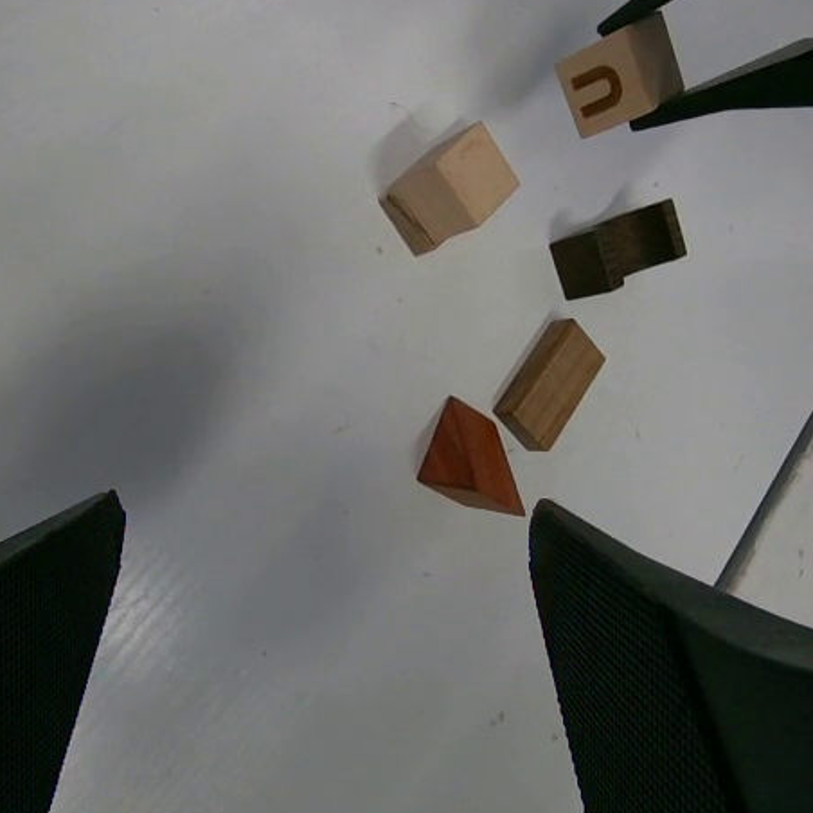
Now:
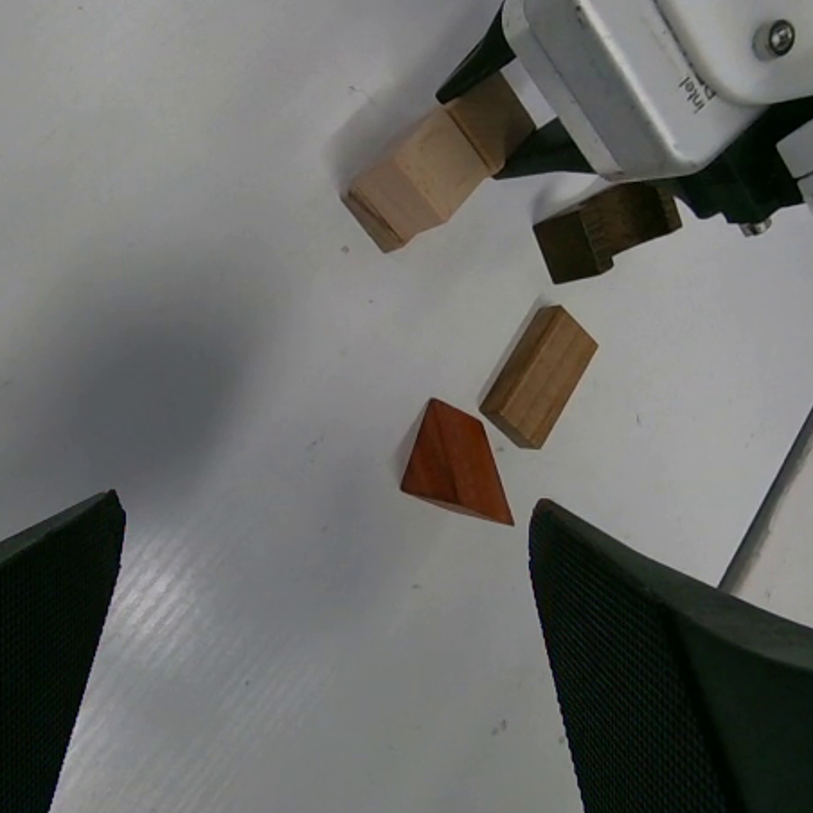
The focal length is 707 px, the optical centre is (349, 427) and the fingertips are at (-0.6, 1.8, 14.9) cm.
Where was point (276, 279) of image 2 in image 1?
[314, 272]
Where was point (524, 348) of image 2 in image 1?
[537, 356]
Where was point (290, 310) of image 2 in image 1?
[326, 301]
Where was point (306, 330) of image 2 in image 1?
[339, 321]
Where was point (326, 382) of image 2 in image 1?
[355, 371]
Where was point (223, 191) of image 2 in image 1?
[272, 187]
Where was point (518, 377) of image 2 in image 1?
[531, 383]
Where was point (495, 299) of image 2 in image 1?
[514, 307]
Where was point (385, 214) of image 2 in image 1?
[420, 217]
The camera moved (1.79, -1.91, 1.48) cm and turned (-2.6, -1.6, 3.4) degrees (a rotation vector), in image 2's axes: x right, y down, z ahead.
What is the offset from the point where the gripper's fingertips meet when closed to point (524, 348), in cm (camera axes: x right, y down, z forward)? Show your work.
Same point in image 1: (537, 356)
Lens distortion: small
Without the rotation = (537, 356) rotated by (2.6, 1.6, -3.4) degrees = (554, 311)
Parallax in y = 311 - 348 = -37 px
Pixels from centre = 311 - 427 = -116 px
Depth = (focal length * move down - pixels from centre * move ahead) / parallax = (707 * (-1.91) - (-116) * 1.48) / (-37) = (-1350.37 - (-171.68)) / (-37) = -1178.69 / (-37) = 31.9 cm
Right of the camera = (x - centre x) * depth / focal length = (524 - 349) * 31.9 / 707 = 7.9 cm
Down from the camera = (y - centre y) * depth / focal length = (348 - 427) * 31.9 / 707 = -3.6 cm
From the fingertips = (right, down, depth) - fingertips = (7.9, -3.6, 31.9) - (-0.6, 1.8, 14.9) = (8.5, -5.4, 17.0) cm
Between the fingers? no
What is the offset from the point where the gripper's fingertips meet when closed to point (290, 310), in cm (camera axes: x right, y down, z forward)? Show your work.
Same point in image 1: (326, 301)
Lens distortion: small
Without the rotation = (326, 301) rotated by (2.6, 1.6, -3.4) degrees = (337, 269)
Parallax in x = 337 - 290 = 47 px
Pixels from centre = 337 - 349 = -12 px
Depth = (focal length * move right - pixels from centre * move ahead) / parallax = (707 * 1.79 - (-12) * 1.48) / 47 = (1265.53 - (-17.76)) / 47 = 1283.29 / 47 = 27.3 cm
Right of the camera = (x - centre x) * depth / focal length = (290 - 349) * 27.3 / 707 = -2.3 cm
Down from the camera = (y - centre y) * depth / focal length = (310 - 427) * 27.3 / 707 = -4.5 cm
From the fingertips = (right, down, depth) - fingertips = (-2.3, -4.5, 27.3) - (-0.6, 1.8, 14.9) = (-1.7, -6.3, 12.4) cm
Between the fingers? no
